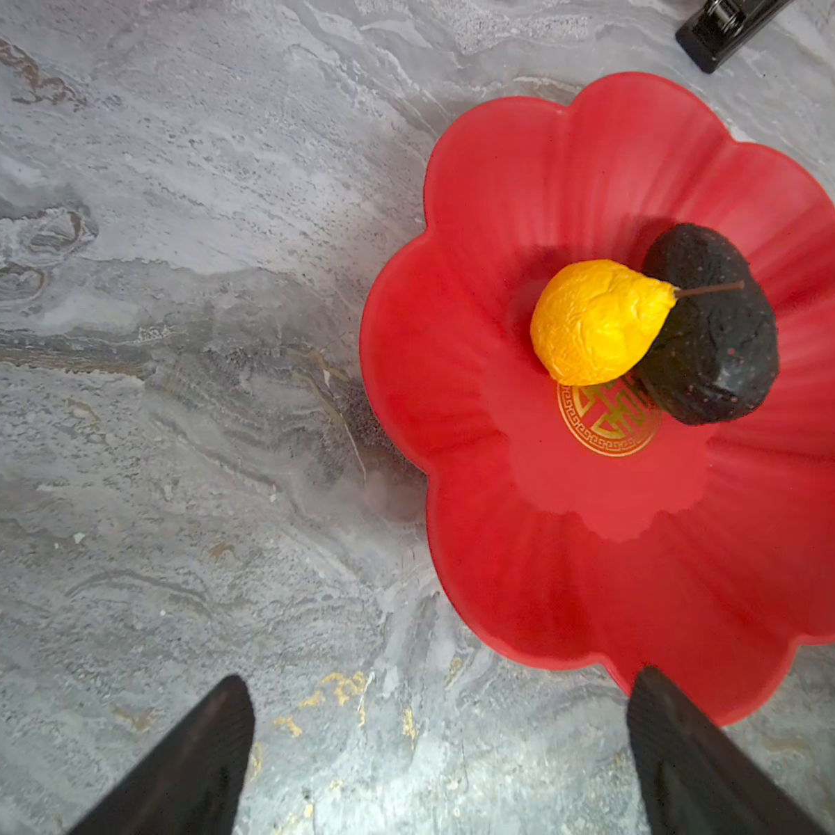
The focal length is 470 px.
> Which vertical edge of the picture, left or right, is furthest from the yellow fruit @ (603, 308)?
Left.
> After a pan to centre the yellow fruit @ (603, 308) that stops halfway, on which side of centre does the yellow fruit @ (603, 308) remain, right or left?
Right.
